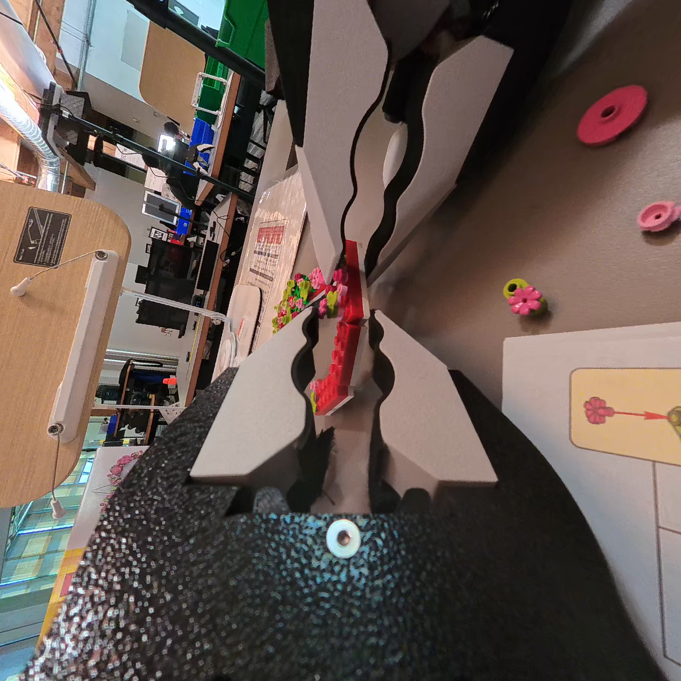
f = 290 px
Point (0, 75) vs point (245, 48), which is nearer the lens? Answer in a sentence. Comparing how far point (0, 75) and point (245, 48) are from the camera, the nearer is point (245, 48).
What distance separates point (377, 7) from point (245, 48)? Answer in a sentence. Point (377, 7) and point (245, 48) sit about 26.7 cm from each other.
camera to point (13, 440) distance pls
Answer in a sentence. Point (13, 440) sits 28.8 cm from the camera.
